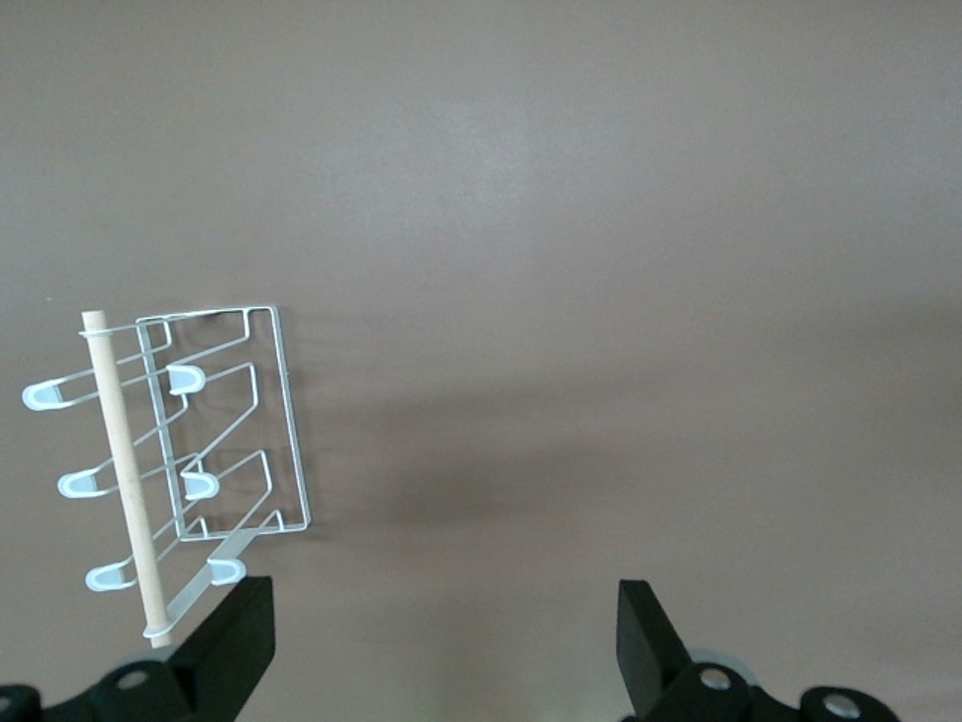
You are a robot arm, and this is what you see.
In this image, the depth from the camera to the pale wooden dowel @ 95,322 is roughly 38.7cm.
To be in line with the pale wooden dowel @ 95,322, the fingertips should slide 25.2cm to the left.
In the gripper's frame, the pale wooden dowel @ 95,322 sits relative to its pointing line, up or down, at 7.3cm up.
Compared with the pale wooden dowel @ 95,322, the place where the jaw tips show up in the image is lower.
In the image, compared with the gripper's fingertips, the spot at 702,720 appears lower.
